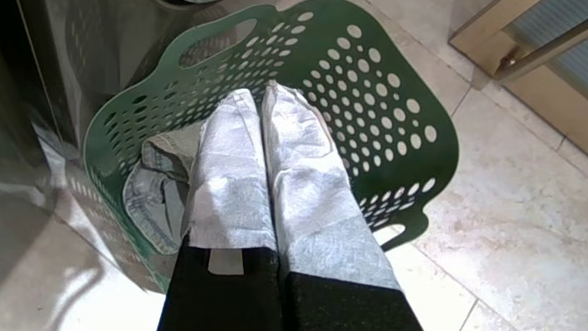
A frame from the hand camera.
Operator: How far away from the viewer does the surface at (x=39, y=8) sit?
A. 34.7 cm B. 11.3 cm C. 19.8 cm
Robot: A. 34.7 cm
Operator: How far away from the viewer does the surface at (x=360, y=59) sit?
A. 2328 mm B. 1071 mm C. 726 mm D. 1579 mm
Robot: C. 726 mm
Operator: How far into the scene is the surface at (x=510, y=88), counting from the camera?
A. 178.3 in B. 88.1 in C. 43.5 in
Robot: C. 43.5 in
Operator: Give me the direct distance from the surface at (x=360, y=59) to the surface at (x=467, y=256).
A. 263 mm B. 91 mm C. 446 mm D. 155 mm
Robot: C. 446 mm
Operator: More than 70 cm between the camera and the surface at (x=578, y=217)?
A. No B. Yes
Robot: B. Yes
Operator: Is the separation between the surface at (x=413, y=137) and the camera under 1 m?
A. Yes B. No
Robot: A. Yes
